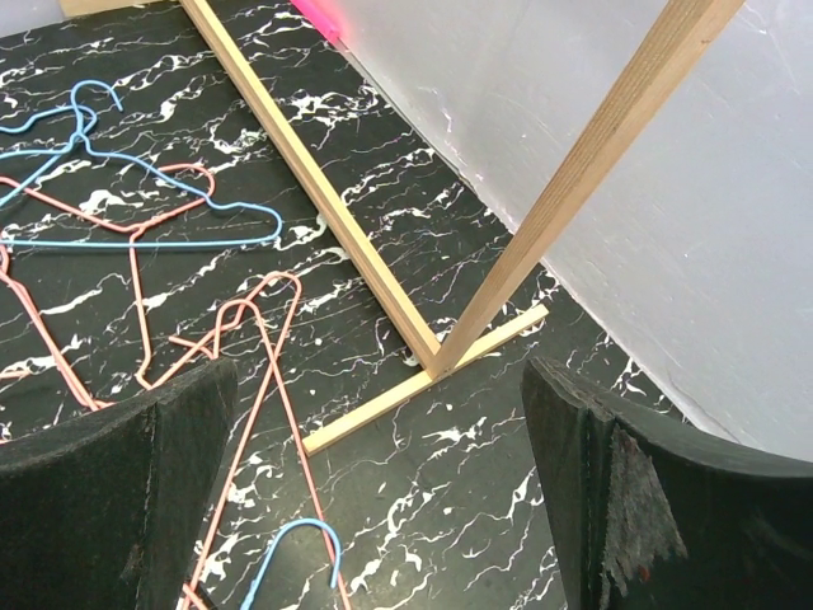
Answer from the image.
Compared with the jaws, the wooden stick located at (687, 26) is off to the right.
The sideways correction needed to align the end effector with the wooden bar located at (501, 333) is 10.2 cm right.
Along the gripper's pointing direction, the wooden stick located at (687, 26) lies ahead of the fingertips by 7.9 cm.
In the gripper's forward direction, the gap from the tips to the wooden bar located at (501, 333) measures 20.6 cm.
